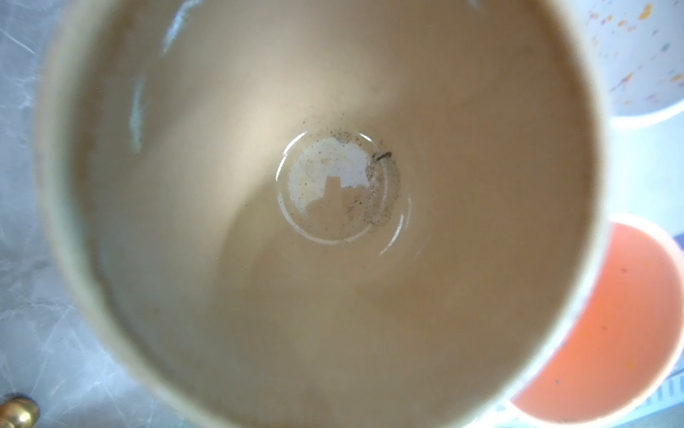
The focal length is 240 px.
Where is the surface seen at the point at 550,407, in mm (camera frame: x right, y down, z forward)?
(105, 89, 115)

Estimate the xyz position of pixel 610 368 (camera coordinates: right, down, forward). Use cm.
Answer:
(13.6, 7.3, 11.8)

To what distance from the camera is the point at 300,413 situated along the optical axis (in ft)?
0.18

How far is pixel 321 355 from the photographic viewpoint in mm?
68

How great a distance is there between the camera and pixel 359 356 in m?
0.07

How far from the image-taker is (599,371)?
4.70 inches

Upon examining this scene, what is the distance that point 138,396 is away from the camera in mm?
203

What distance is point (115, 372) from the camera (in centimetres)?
19.9

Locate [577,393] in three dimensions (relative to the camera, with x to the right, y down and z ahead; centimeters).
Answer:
(12.0, 8.5, 11.8)

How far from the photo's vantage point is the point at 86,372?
198 mm

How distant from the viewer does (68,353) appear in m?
0.20

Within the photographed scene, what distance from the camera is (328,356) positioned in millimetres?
80
